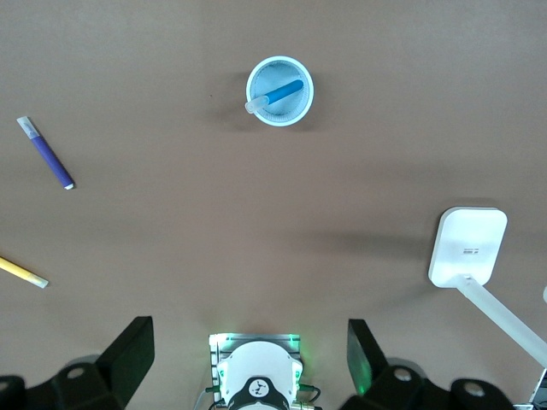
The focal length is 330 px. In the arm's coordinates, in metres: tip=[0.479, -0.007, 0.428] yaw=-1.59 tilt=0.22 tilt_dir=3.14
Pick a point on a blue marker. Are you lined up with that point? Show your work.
Blue marker: pixel (280, 91)
Spot straight below the gripper: (265, 157)
Error right in the image ≈ 0.025 m
Error up in the image ≈ 0.107 m
Image right, in the arm's axes = (cos(yaw), sin(yaw)) = (cos(-1.59), sin(-1.59)) = (-0.019, -1.000)
Image up, in the arm's axes = (-sin(yaw), cos(yaw)) = (1.000, -0.019)
Move = error right · image right + error up · image up = 0.025 · (-0.019, -1.000) + 0.107 · (1.000, -0.019) = (0.107, -0.027) m
Target = tip + move = (0.479, -0.007) + (0.107, -0.027) = (0.586, -0.034) m
Distance to move = √(0.107² + (-0.027)²) = 0.110 m
Lined up (within 0.02 m)? 0.110 ≥ 0.02, so no
